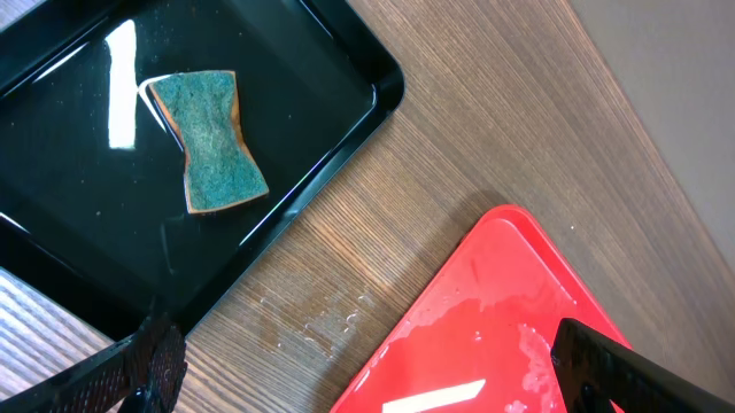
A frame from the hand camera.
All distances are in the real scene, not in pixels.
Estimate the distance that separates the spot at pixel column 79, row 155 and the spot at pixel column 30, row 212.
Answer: 46 mm
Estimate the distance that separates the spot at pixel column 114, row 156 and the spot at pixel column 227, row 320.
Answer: 141 mm
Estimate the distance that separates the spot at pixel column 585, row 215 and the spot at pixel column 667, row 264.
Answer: 179 mm
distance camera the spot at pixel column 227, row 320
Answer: 284 mm
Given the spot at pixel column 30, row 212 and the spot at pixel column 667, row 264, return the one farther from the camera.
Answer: the spot at pixel column 667, row 264
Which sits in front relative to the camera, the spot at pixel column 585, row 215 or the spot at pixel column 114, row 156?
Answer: the spot at pixel column 114, row 156
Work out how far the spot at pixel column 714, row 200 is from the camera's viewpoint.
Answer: 497 mm
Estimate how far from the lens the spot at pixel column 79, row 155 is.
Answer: 242 mm
